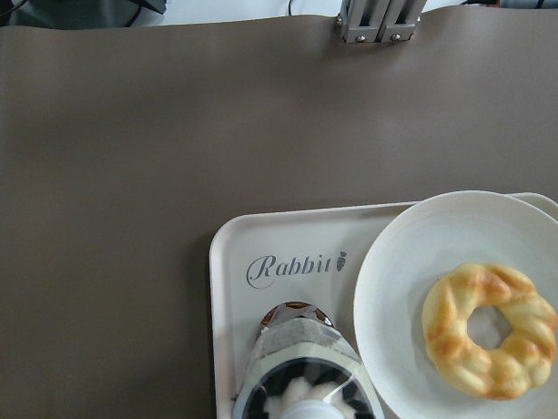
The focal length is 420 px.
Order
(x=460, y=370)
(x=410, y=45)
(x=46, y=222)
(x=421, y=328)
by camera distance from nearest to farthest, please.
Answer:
(x=460, y=370) < (x=421, y=328) < (x=46, y=222) < (x=410, y=45)

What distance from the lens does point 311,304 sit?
0.341 m

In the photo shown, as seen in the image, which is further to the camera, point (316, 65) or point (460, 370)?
point (316, 65)

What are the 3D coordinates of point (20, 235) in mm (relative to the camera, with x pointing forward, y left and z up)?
(374, 232, -23)

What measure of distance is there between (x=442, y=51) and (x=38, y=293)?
1.410 feet

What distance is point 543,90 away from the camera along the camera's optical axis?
39.2cm

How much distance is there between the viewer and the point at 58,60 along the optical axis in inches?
15.93

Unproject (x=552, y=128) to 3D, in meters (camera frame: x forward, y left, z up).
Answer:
(0.386, -0.250, 0.074)

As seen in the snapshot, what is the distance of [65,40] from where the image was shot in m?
0.408

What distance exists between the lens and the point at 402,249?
0.359 meters

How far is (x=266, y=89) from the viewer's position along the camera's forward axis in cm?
39.6

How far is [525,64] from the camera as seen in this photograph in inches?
15.63

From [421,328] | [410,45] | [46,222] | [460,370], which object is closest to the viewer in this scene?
[460,370]

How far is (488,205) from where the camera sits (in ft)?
1.160

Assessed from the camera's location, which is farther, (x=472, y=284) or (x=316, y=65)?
(x=316, y=65)

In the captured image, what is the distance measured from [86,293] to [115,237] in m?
0.054

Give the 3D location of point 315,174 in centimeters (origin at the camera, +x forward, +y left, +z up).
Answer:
(38.1, -3.3, 3.2)

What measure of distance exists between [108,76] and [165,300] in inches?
8.64

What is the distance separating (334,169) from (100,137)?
0.219 metres

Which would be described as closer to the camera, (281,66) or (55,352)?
(55,352)

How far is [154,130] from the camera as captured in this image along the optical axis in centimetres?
39.1

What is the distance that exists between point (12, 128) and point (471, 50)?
441 mm

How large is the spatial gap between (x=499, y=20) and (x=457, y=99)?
94mm
